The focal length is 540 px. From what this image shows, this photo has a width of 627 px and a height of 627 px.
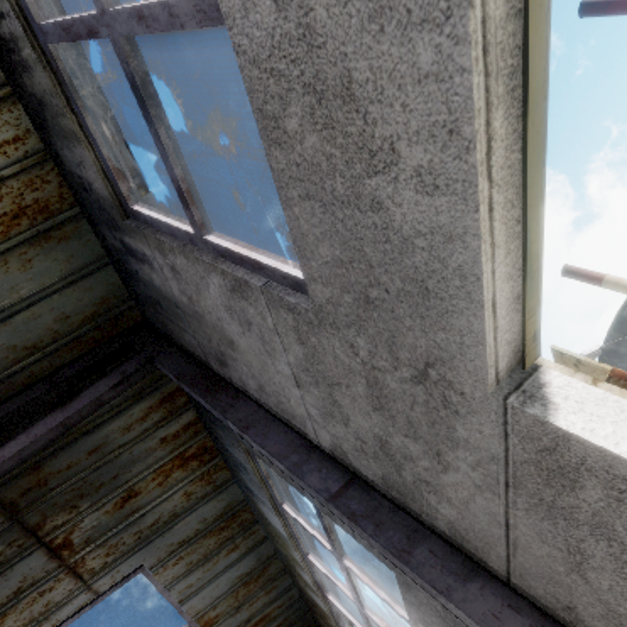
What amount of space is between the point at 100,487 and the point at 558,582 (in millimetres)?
4967

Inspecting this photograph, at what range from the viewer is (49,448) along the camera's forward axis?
520cm

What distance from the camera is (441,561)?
264 centimetres

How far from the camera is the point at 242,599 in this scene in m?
7.79

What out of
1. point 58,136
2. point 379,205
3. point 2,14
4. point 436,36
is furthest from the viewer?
point 58,136

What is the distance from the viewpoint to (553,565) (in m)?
2.06

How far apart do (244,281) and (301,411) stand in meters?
0.95

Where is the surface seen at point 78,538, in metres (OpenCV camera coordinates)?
(-2.64, 2.54, 5.75)

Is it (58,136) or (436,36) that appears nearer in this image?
(436,36)

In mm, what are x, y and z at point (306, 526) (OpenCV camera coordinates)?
(-74, 2274, 5498)

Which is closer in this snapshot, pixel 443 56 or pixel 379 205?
pixel 443 56

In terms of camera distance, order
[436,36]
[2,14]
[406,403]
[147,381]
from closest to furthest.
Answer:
[436,36] < [406,403] < [2,14] < [147,381]

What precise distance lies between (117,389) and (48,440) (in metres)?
0.68

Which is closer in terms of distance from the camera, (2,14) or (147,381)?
(2,14)

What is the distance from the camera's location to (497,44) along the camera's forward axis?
4.13ft

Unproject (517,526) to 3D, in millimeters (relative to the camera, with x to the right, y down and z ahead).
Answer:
(819, 861, 2099)

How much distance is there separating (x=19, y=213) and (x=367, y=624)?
5.59 meters

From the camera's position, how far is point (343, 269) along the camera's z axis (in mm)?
2043

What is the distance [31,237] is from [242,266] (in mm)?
2553

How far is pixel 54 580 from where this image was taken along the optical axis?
18.9 feet

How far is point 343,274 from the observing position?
2.06 m

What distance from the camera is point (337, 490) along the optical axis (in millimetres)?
3143

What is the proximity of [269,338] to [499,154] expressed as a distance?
6.06 feet
